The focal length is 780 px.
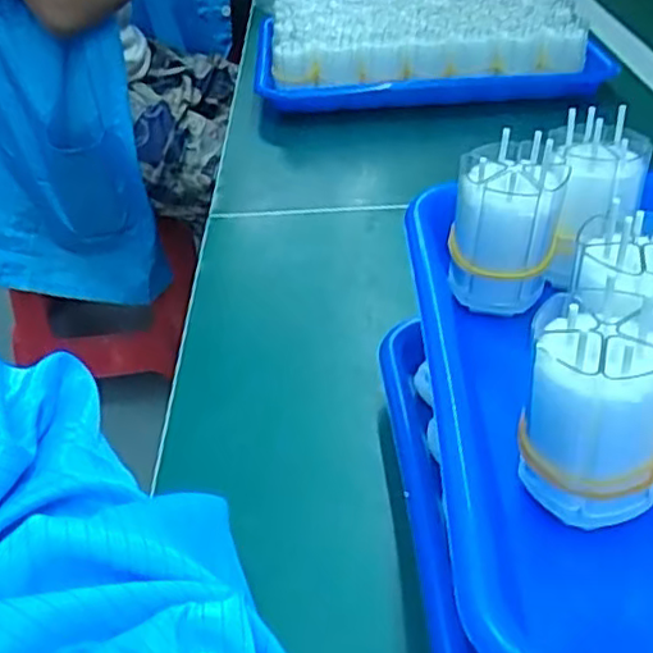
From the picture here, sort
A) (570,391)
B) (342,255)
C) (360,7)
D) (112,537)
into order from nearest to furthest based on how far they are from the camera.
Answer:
(570,391), (112,537), (342,255), (360,7)

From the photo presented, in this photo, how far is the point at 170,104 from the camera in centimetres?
124.5

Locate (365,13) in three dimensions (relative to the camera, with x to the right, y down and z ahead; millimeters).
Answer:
(39, -311, 757)

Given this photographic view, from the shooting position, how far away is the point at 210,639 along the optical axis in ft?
0.728

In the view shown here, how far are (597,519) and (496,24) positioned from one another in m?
0.613

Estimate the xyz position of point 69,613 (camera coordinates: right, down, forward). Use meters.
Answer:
(-0.070, 0.078, 0.217)

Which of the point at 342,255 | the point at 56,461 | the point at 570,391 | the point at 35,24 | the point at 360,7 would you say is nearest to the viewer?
the point at 570,391

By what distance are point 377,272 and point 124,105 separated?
79.7 centimetres

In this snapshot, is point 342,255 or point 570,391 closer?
point 570,391

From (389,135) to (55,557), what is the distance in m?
0.532

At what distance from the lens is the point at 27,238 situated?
4.290 feet

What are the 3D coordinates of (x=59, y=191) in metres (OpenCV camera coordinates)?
(-0.423, -0.214, 1.220)

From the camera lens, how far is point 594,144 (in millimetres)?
314

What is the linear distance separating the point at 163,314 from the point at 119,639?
1218 mm

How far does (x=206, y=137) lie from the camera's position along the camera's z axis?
3.873ft

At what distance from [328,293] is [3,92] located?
86.5 cm

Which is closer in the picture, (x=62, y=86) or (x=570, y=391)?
(x=570, y=391)

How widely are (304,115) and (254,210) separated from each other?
0.591 ft

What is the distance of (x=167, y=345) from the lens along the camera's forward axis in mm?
1445

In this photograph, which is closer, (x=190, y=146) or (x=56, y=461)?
(x=56, y=461)

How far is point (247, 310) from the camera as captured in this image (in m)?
0.495

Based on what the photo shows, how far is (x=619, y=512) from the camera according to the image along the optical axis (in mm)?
228

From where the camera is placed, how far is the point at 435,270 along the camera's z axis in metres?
0.333
